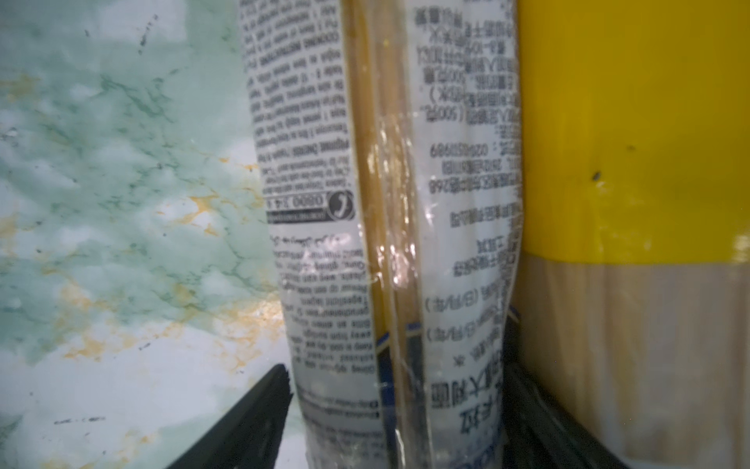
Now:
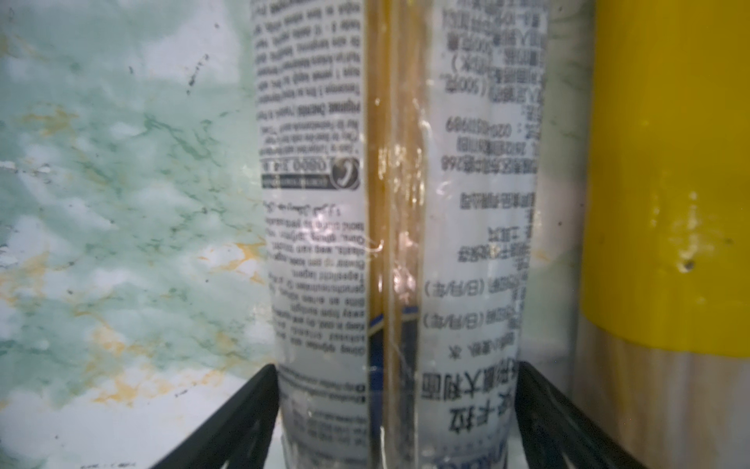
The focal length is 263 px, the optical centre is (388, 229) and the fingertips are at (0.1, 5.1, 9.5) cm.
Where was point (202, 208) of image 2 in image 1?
[157, 163]
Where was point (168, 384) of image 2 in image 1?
[132, 337]
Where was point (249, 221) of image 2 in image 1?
[201, 175]
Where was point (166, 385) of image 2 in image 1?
[130, 338]
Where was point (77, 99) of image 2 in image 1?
[39, 63]
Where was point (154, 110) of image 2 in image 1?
[109, 71]
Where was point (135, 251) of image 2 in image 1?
[97, 208]
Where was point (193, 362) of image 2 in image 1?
[154, 315]
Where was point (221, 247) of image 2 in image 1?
[176, 201]
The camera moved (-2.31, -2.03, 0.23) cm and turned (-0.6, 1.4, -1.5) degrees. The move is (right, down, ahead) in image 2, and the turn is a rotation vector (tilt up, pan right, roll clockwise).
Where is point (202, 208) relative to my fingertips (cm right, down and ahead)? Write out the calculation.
Same point in image 1: (157, 163)
Lens distortion: small
Without the rotation = (157, 163) rotated by (0.6, -1.4, 1.5) degrees = (147, 152)
Parallax in y = 152 - 208 = -56 px
Pixels from centre = 152 - 229 = -77 px
Depth = (focal length * move down - pixels from centre * move ahead) / parallax = (263 * (-2.03) - (-77) * 0.23) / (-56) = (-533.89 - (-17.71)) / (-56) = -516.18 / (-56) = 9.2 cm
Right of the camera = (x - centre x) * depth / focal length = (202 - 388) * 9.2 / 263 = -6.5 cm
Down from the camera = (y - centre y) * depth / focal length = (208 - 229) * 9.2 / 263 = -0.7 cm
Offset = (right, down, depth) - fingertips = (-6.5, -0.7, 9.2) - (0.1, 5.1, 9.5) = (-6.6, -5.8, -0.3) cm
Between the fingers? no
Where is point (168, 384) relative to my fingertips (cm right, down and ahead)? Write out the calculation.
Same point in image 1: (132, 337)
Lens distortion: small
Without the rotation = (132, 337) rotated by (0.6, -1.4, 1.5) degrees = (117, 329)
Parallax in y = 329 - 384 = -55 px
Pixels from centre = 329 - 229 = 100 px
Depth = (focal length * move down - pixels from centre * move ahead) / parallax = (263 * (-2.03) - 100 * 0.23) / (-55) = (-533.89 - 23) / (-55) = -556.89 / (-55) = 10.1 cm
Right of the camera: about -8.5 cm
Down from the camera: about 5.6 cm
Offset = (right, down, depth) - fingertips = (-8.5, 5.6, 10.1) - (0.1, 5.1, 9.5) = (-8.6, 0.5, 0.6) cm
Between the fingers? no
